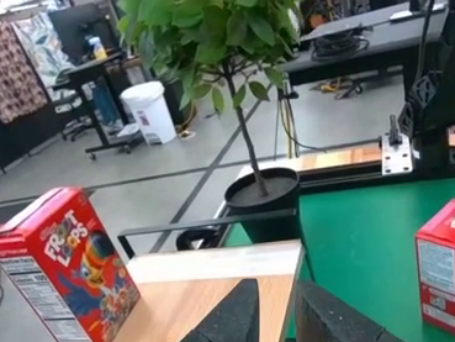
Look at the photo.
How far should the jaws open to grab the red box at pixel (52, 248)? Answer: 3.1 inches
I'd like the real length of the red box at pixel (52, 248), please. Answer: 5.0 inches
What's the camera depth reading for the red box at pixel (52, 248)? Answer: 11.6 inches
